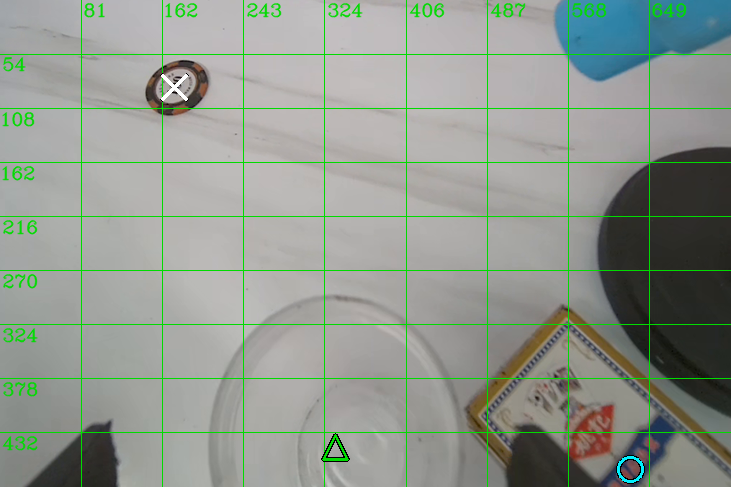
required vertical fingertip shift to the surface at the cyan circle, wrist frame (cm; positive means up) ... -6.8
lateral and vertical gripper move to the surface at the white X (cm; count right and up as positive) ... -9.0, +0.3
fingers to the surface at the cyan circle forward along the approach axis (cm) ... 4.7
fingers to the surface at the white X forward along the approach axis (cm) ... 23.9
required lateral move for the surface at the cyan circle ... right
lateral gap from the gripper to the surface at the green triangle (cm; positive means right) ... +0.8
